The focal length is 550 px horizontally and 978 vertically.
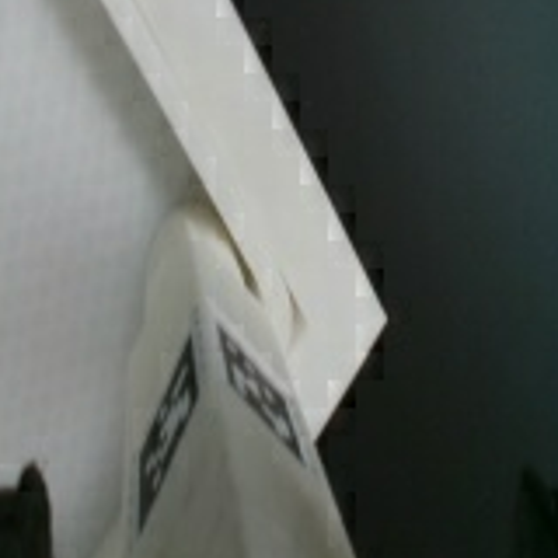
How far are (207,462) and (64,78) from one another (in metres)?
0.117

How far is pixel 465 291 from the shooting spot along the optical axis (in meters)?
0.226

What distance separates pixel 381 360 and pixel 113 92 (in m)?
0.118

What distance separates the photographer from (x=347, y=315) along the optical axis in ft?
0.609

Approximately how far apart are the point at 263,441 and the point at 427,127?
0.132m

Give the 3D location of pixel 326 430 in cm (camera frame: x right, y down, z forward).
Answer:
(1.9, 3.4, 22.4)

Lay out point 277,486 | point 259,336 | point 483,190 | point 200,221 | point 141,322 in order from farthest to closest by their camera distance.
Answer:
1. point 483,190
2. point 141,322
3. point 200,221
4. point 259,336
5. point 277,486

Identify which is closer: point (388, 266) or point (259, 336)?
point (259, 336)

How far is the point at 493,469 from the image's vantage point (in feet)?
0.805

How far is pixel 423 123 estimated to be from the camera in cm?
20.9

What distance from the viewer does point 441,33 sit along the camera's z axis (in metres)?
0.205

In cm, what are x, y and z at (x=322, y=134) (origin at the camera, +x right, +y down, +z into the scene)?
(1.6, -3.0, 20.1)

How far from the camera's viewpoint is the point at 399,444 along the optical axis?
0.762 feet

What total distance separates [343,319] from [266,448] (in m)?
0.088

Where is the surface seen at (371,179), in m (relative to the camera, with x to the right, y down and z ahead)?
(0.035, -0.021, 0.209)

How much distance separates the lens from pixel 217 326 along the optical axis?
0.122 m

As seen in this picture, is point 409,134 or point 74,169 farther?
point 409,134

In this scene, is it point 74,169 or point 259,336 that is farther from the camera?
point 74,169

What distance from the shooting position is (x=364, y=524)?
0.235 metres

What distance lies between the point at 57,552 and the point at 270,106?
0.124 meters

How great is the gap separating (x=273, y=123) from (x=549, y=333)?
14.0 cm

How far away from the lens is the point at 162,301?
0.150 m

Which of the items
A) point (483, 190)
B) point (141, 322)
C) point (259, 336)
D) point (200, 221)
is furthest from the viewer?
point (483, 190)
